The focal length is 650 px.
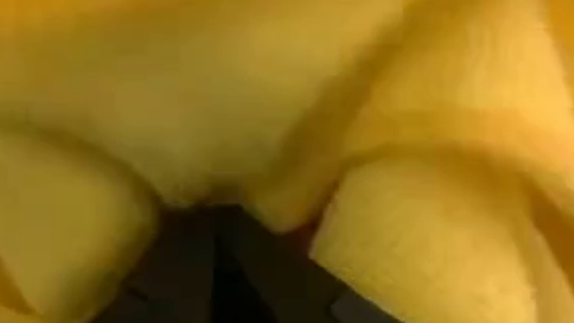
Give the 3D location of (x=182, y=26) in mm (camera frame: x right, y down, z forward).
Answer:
(-16, -20, 95)

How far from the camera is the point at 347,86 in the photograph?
3.98 inches

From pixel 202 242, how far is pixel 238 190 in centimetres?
1.5

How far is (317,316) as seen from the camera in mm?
72

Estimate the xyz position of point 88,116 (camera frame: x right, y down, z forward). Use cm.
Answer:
(-3.0, -0.7, 9.4)

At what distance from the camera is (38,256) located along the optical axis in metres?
0.093

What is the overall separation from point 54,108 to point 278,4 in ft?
0.122

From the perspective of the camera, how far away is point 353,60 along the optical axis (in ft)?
0.330

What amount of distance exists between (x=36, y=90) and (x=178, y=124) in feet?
0.072

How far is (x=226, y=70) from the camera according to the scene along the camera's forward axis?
9.7 centimetres

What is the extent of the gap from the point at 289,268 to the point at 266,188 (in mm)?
22

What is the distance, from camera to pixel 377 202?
0.095m

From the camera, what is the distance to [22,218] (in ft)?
0.303

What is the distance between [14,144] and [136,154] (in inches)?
0.73

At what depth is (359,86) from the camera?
4.01 inches

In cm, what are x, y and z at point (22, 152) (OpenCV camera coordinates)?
(-4.0, -0.1, 9.2)

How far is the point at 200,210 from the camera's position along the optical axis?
0.102 m
